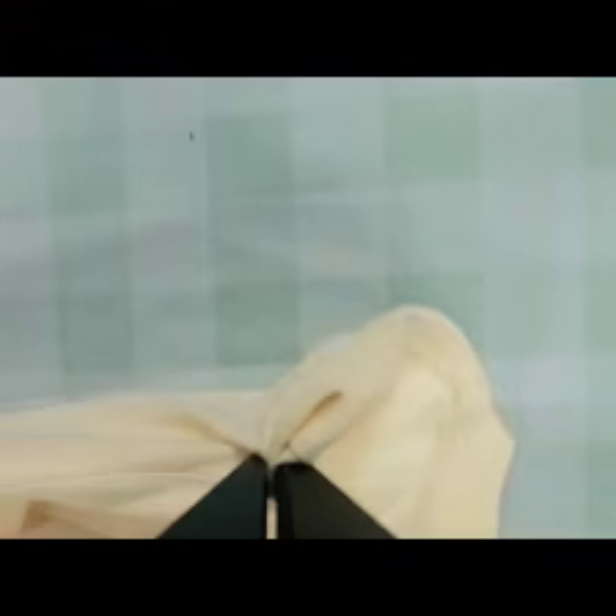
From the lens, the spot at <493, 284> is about 27.0 cm away.
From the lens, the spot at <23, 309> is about 31.0 cm away.
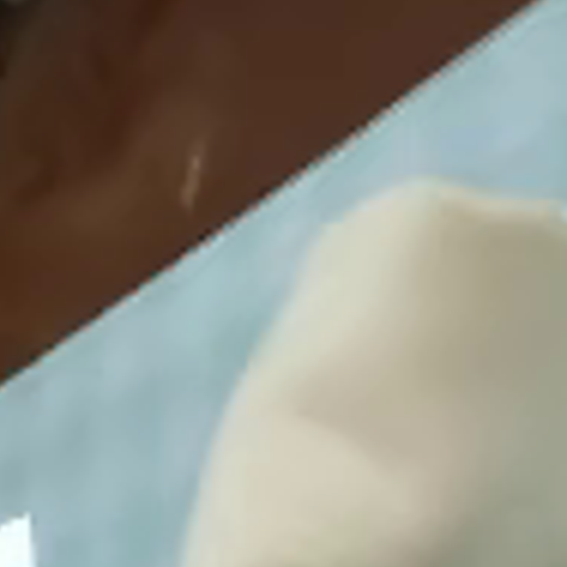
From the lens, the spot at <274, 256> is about 68.7 cm away.
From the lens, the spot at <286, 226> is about 68.8 cm away.
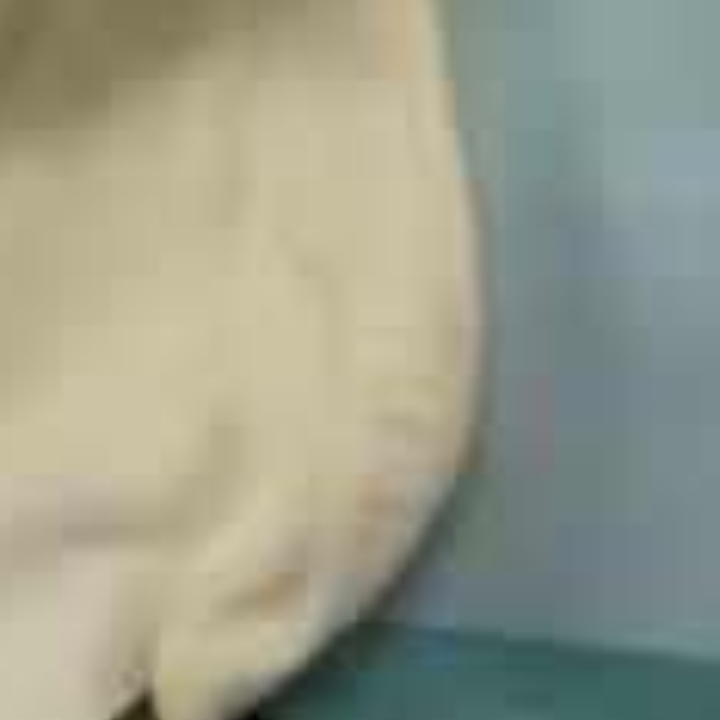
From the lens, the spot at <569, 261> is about 13.4 cm away.
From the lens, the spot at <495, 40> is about 13.0 cm away.
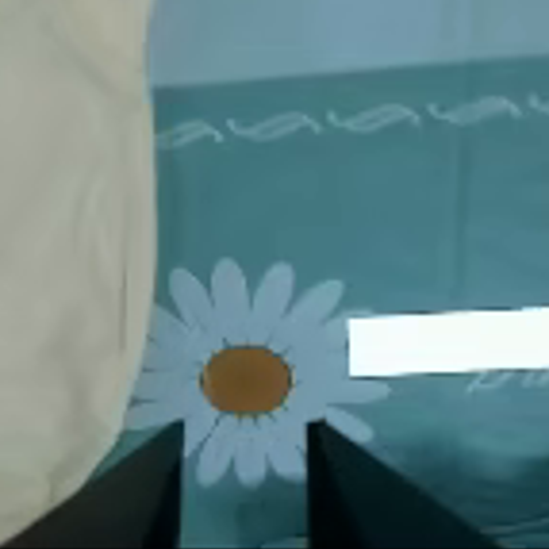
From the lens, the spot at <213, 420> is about 40.8 cm away.
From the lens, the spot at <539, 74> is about 33.3 cm away.
